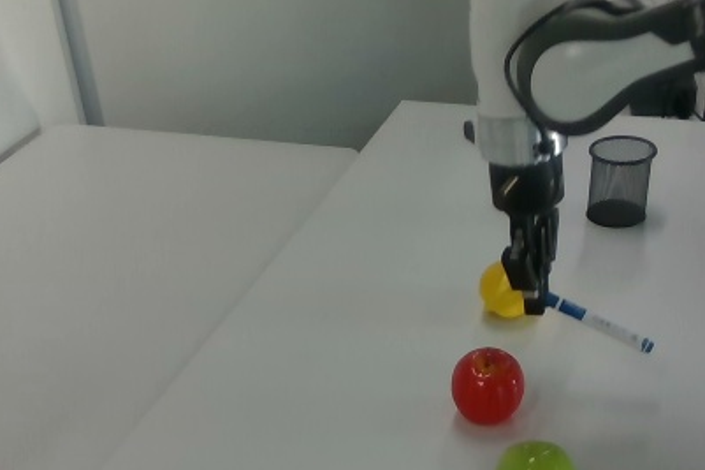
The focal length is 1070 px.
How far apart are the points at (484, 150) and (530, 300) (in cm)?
17.4
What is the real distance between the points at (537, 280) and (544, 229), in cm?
5.4
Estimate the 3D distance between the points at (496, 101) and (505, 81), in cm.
2.2
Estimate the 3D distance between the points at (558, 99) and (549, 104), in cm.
1.0
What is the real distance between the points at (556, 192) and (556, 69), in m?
0.20
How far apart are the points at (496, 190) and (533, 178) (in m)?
0.04
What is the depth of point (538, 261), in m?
1.13
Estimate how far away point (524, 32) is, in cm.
99.2
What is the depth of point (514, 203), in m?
1.09
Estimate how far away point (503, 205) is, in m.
1.10
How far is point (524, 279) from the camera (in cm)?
112.9
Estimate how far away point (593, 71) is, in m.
0.89
